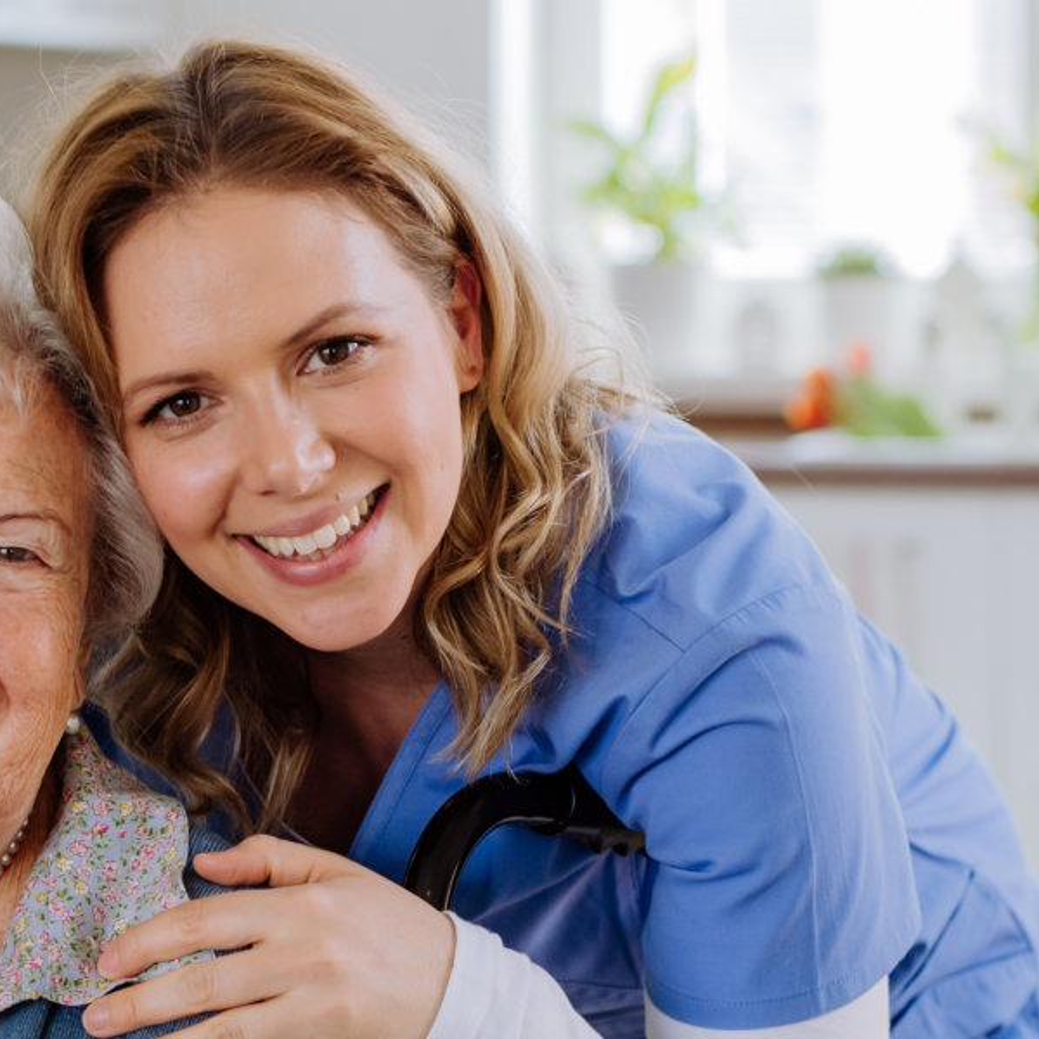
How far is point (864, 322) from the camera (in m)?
4.270
